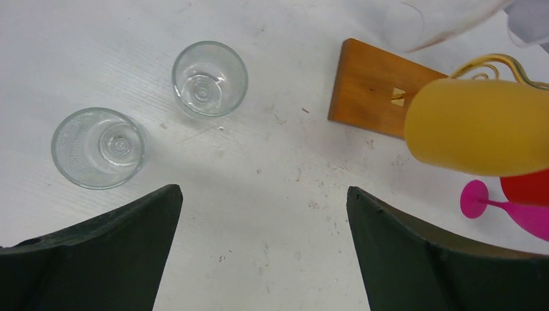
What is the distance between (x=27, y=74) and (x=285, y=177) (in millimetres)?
325

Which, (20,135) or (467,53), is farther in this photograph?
(467,53)

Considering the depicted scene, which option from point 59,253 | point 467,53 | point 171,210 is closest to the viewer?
point 59,253

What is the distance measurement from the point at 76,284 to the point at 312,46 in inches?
15.71

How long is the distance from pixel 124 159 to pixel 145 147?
110 millimetres

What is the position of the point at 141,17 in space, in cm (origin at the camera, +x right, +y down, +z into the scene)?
(-15.6, -16.8, 33.0)

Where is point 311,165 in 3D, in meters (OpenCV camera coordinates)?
(0.056, 0.010, 0.417)

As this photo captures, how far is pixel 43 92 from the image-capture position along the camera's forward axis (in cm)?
30.4

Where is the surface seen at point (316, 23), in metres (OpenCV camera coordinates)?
(0.062, -0.195, 0.402)

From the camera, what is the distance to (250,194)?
0.390m

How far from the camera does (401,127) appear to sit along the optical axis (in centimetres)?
44.2

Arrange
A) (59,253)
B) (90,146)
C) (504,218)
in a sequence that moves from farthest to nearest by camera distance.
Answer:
1. (504,218)
2. (90,146)
3. (59,253)

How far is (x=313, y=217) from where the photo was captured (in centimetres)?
42.4

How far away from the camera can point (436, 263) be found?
6.7 cm

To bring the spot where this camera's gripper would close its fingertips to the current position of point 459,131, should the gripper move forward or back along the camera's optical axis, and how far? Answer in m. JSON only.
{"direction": "forward", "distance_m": 0.063}

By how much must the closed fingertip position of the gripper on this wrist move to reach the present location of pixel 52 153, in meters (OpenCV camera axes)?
(-0.167, -0.021, 0.067)

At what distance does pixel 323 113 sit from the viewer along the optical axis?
41.6 centimetres

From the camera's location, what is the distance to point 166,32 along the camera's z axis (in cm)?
34.0

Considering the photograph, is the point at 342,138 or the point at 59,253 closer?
the point at 59,253

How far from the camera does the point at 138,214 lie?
10.3cm

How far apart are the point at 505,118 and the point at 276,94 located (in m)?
0.262

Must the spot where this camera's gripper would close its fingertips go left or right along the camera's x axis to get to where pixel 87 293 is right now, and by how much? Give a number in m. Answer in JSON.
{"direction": "left", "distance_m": 0.045}

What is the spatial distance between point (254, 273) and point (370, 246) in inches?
12.63

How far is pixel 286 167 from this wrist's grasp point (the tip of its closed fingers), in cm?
25.6

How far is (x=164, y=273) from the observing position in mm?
360

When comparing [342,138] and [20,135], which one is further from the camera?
[342,138]
